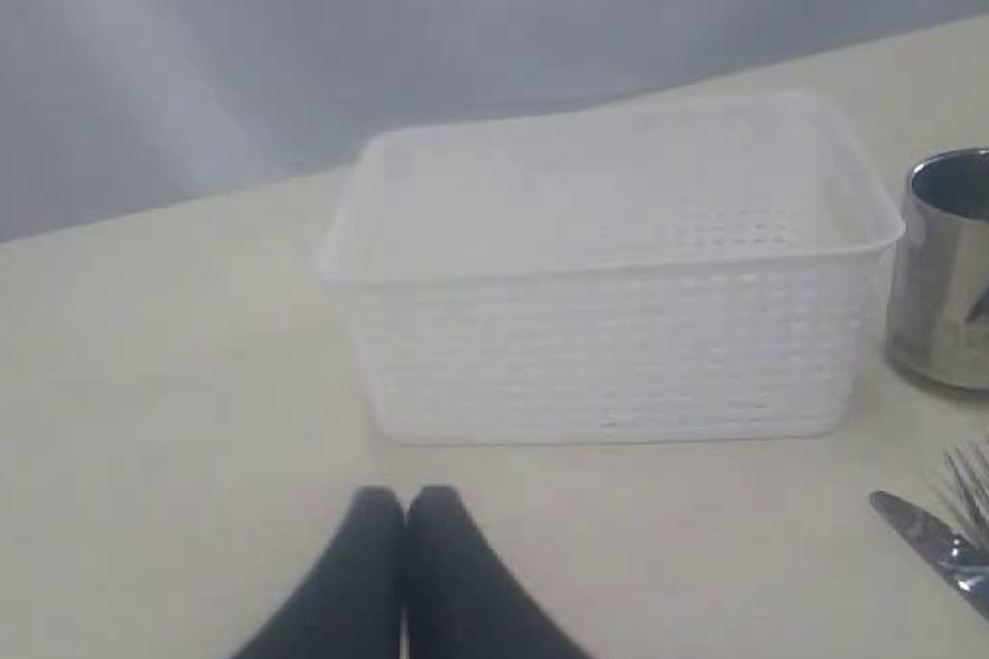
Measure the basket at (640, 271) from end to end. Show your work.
Physical span ≈ 18.7 cm
Edges: (348, 305), (879, 255)
Span in the image = sqrt((879 - 348)^2 + (305 - 255)^2) = 533 px
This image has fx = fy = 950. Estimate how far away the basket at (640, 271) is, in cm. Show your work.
Distance = focal length * physical span / span in the image = 950 * 18.7 / 533 = 33.3 cm
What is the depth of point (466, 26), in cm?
79.4
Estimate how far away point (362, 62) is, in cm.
78.9
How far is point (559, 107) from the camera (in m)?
0.858
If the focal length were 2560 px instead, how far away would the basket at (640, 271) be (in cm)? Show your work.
Distance = focal length * physical span / span in the image = 2560 * 18.7 / 533 = 89.8 cm
